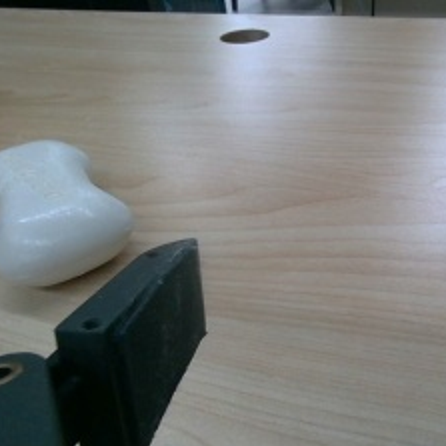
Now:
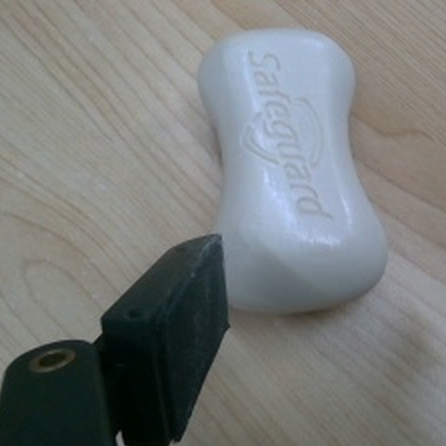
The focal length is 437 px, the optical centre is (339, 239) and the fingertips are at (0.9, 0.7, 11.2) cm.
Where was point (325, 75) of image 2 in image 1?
[56, 151]
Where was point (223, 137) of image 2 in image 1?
out of view
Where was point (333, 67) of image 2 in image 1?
[61, 148]
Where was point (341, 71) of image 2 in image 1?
[69, 150]
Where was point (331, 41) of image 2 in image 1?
[59, 141]
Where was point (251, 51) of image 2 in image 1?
out of view
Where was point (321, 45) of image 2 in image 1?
[50, 142]
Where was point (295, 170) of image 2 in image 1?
[41, 186]
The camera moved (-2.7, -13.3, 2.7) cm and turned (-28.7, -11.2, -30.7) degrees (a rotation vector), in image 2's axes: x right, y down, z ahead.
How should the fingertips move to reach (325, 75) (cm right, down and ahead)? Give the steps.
In image 1: (56, 151)
Lens distortion: small
With the camera's turn undone = (56, 151) rotated by (28.7, 11.2, 30.7) degrees = (254, -257)
Disparity in y = -257 - 75 = -332 px
Pixels from centre = -257 - 239 = -496 px
Depth = (focal length · move down - pixels from centre · move ahead) / disparity = (437 · (-13.3) - (-496) · 2.7) / (-332) = (-5812.1 - (-1339.2)) / (-332) = -4472.9 / (-332) = 13.5 cm
Right of the camera = (x - centre x) · depth / focal length = (325 - 339) · 13.5 / 437 = -0.4 cm
Down from the camera = (y - centre y) · depth / focal length = (75 - 239) · 13.5 / 437 = -5.1 cm
From the fingertips = (right, down, depth) - fingertips = (-0.4, -5.1, 13.5) - (0.9, 0.7, 11.2) = (-1.3, -5.8, 2.3) cm
Is that point where the fingertips would close? no
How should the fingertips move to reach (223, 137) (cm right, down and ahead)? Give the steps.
In image 1: out of view, so can't triangulate
Depth by eye ≈ 12.8 cm
Right of the camera = (x - centre x) · depth / focal length = (223 - 339) · 12.8 / 437 = -3.4 cm
Down from the camera = (y - centre y) · depth / focal length = (137 - 239) · 12.8 / 437 = -3.0 cm
From the fingertips = (right, down, depth) - fingertips = (-3.4, -3.0, 12.8) - (0.9, 0.7, 11.2) = (-4.3, -3.7, 1.6) cm
Is that point where the fingertips would close? no
